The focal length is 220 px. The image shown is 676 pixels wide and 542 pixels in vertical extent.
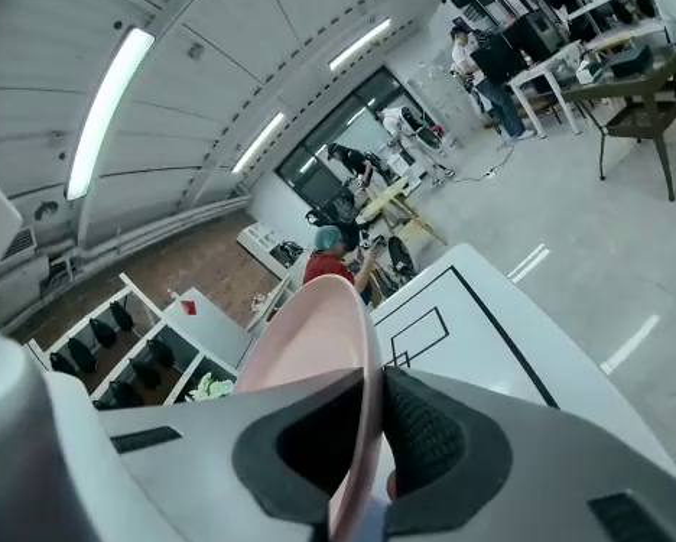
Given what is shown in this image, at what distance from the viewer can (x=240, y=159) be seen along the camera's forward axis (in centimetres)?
321.5

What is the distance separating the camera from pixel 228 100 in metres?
2.289

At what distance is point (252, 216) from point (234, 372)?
4245 millimetres

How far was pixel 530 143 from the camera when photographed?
1716 mm

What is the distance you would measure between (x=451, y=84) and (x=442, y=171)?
217.3 cm

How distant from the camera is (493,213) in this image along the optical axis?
161.1cm

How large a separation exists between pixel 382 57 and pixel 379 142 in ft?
6.464

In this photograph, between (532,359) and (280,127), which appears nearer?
(532,359)

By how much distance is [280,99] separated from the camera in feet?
10.356

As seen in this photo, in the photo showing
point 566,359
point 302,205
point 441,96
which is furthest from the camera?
point 302,205

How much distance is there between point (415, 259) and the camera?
2174 millimetres

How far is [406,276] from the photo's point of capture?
1817 mm

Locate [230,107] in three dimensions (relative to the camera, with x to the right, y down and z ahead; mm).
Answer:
(-1527, -2140, 2441)

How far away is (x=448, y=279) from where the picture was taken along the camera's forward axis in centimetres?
32.8

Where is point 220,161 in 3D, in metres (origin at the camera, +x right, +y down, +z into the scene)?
(-1.862, -1.649, 3.045)

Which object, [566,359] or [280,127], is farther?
[280,127]

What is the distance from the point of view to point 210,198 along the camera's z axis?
13.700 ft

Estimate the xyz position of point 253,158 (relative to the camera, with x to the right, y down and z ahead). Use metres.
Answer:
(-1.915, -2.426, 4.436)

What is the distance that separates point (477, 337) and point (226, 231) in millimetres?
4810

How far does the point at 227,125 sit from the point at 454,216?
334.7 cm

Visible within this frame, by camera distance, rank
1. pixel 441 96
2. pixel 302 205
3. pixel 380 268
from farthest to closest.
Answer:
pixel 302 205 > pixel 441 96 > pixel 380 268

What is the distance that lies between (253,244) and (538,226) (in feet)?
14.478
